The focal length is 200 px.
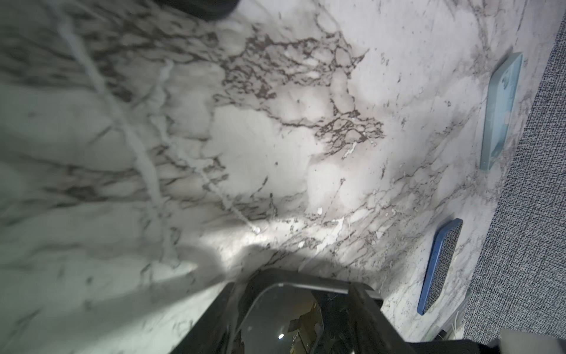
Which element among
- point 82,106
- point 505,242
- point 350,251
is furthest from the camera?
point 505,242

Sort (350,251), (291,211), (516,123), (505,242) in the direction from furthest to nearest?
(505,242) → (516,123) → (350,251) → (291,211)

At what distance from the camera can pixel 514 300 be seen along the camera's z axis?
20.49 inches

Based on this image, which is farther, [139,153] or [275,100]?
[275,100]

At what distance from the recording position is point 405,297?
267 mm

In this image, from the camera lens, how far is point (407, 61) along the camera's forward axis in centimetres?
14.6

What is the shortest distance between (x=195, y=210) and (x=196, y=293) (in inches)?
1.58

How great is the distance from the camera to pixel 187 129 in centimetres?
7.7

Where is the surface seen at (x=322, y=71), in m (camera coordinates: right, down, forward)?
(0.017, -0.055, 0.106)

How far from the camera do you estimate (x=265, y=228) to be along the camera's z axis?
0.110 m

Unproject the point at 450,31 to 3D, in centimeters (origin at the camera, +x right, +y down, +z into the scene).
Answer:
(13.6, -12.0, 16.9)

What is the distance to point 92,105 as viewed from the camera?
6.1 centimetres

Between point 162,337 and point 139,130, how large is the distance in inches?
3.45

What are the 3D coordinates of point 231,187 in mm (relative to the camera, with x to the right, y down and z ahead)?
(-28, 3, 93)

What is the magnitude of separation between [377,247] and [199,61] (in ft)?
0.631

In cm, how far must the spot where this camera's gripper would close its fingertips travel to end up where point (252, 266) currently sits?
2.7

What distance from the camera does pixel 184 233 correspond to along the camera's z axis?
8.6 centimetres

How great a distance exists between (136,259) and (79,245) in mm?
17

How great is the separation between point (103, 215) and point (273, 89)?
8.1 centimetres

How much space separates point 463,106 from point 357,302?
0.254m

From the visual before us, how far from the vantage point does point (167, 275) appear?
8.6cm

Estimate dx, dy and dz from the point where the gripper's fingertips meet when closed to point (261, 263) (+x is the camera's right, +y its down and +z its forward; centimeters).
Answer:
(-1.6, -0.7, 2.0)

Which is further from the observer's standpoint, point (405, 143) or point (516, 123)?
point (516, 123)

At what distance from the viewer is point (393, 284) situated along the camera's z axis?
0.231 m

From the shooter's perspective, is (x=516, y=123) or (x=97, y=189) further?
(x=516, y=123)

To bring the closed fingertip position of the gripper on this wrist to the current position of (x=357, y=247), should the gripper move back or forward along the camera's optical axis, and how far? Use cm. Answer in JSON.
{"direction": "forward", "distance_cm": 7.5}

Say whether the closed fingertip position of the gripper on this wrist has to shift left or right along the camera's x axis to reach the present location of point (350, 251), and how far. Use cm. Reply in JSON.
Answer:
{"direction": "right", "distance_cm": 5.0}
